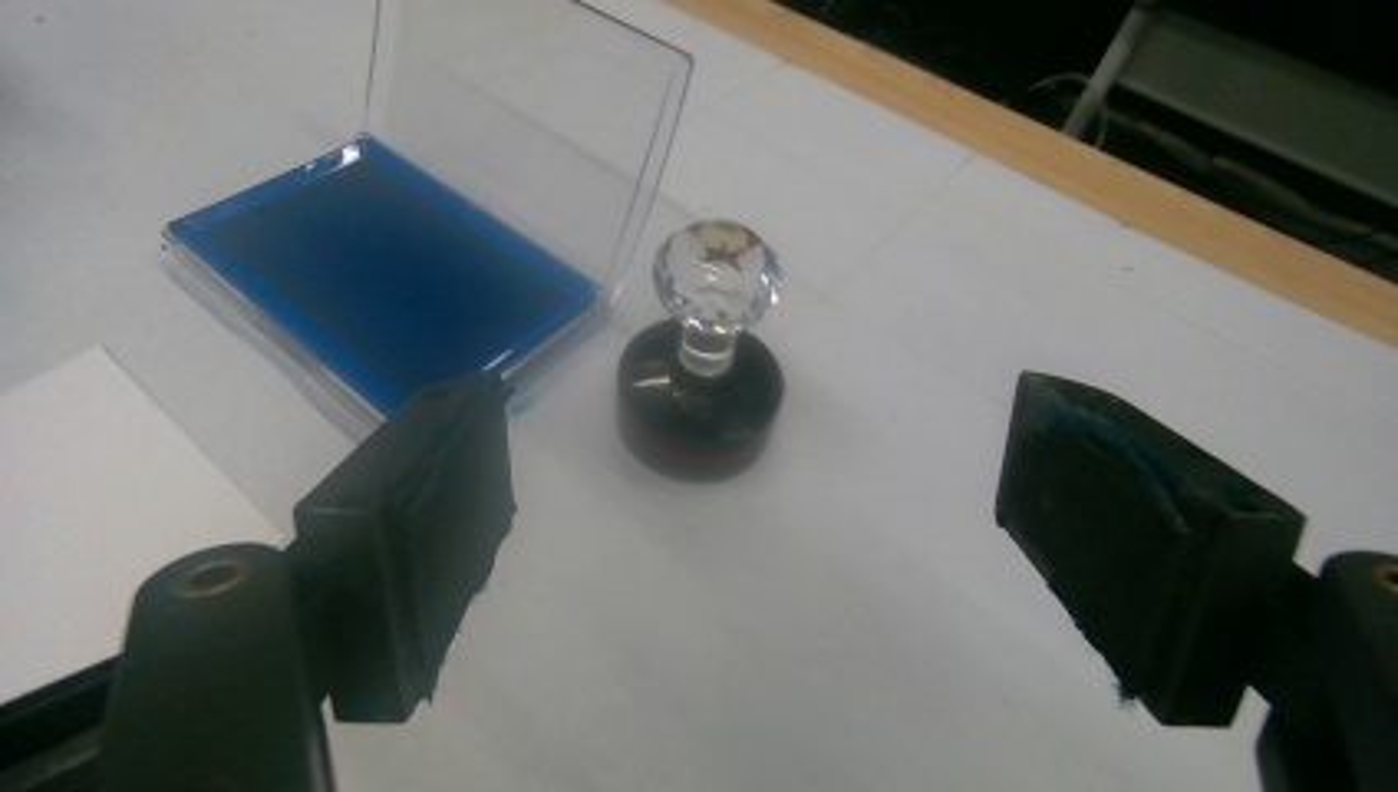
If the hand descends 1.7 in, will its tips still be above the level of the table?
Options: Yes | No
Yes

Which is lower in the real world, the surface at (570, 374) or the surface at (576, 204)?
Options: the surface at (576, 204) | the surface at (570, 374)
the surface at (570, 374)

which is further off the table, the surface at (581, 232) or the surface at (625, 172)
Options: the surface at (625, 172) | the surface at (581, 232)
the surface at (625, 172)

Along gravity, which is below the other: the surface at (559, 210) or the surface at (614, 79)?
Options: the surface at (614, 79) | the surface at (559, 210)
the surface at (559, 210)

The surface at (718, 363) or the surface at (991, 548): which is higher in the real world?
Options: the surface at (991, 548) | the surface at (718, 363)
the surface at (718, 363)

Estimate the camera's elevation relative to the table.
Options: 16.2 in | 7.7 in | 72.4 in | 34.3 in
7.7 in

